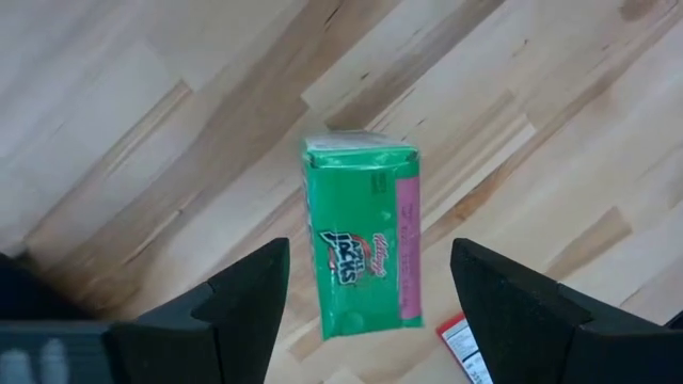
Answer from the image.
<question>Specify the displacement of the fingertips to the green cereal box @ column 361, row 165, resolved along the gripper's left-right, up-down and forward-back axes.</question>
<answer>left: 0.004 m; up: 0.025 m; forward: 0.014 m</answer>
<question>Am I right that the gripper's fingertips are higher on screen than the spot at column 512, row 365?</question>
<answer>yes</answer>
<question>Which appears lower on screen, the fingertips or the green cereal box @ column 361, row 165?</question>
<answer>the fingertips</answer>
